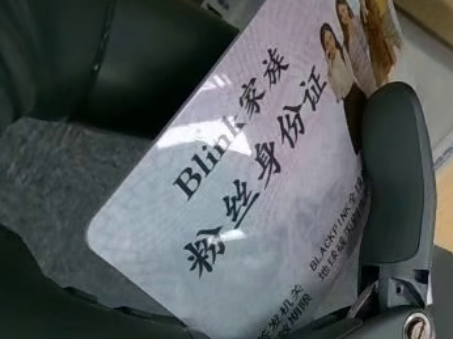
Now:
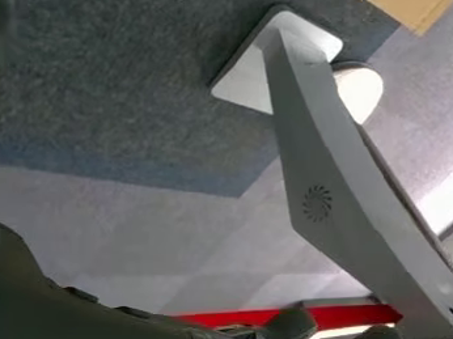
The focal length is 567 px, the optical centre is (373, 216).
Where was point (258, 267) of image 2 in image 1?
out of view
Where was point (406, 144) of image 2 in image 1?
out of view
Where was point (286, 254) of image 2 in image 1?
out of view
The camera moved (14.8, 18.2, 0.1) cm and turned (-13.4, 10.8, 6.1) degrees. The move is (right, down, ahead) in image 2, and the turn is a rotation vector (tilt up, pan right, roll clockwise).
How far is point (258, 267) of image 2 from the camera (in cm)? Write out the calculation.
In image 1: out of view, so can't triangulate
Depth: about 263.5 cm
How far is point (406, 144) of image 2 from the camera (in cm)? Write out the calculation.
In image 1: out of view, so can't triangulate
Depth: about 246.2 cm
